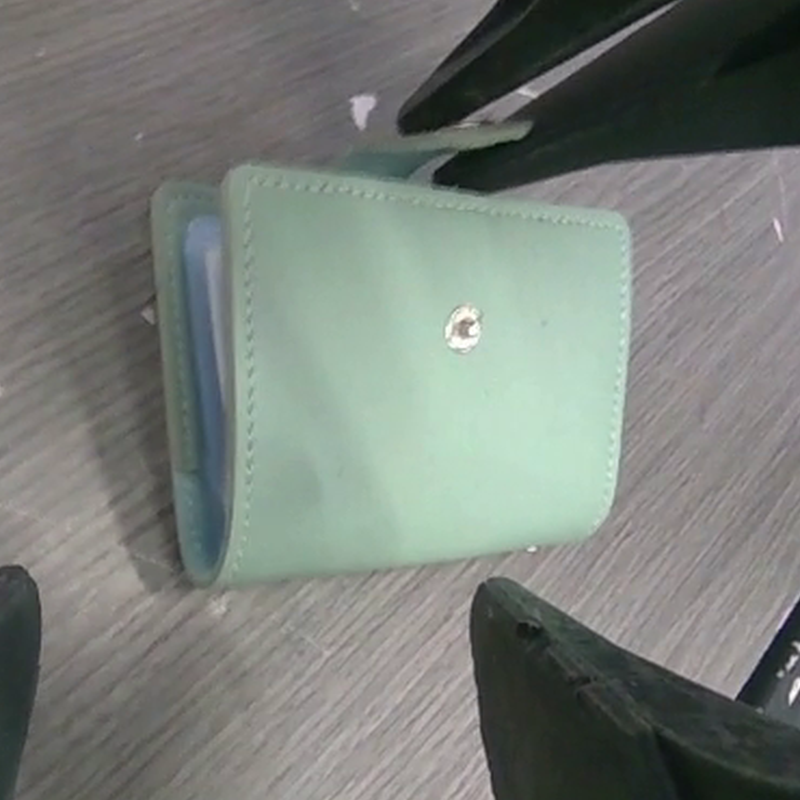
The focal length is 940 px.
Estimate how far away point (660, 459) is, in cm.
26.2
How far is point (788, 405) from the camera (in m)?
0.305
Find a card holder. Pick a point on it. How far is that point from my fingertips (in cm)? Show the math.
Where the fingertips would meet: pixel (252, 591), depth ≈ 14.9 cm
Card holder: pixel (405, 440), depth ≈ 17.2 cm
Forward = object depth − fingertip depth = 17.2 − 14.9 = 2.3 cm
Right of the fingertips ≈ 2.8 cm
Down from the fingertips ≈ -2.5 cm
Total distance = √(forward² + right² + down²) = √(2.3² + 2.8² + (-2.5)²) = 4.4 cm
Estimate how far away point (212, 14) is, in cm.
20.0
